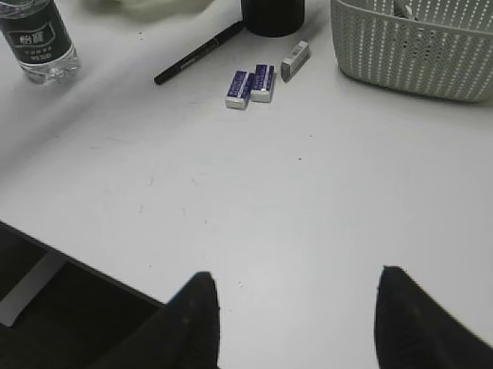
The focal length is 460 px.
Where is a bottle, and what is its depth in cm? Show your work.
Location: (37, 39)
Edges: (11, 49), (65, 25)
Span in the image = sqrt((65 - 11)^2 + (49 - 25)^2) = 59 px
Actual span: about 5.7 cm
Distance from the camera = focal length * actual span / span in the image = 460 * 5.7 / 59 = 44.4 cm
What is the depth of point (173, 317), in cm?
9.2
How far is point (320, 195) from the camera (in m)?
0.41
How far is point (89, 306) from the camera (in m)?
1.16
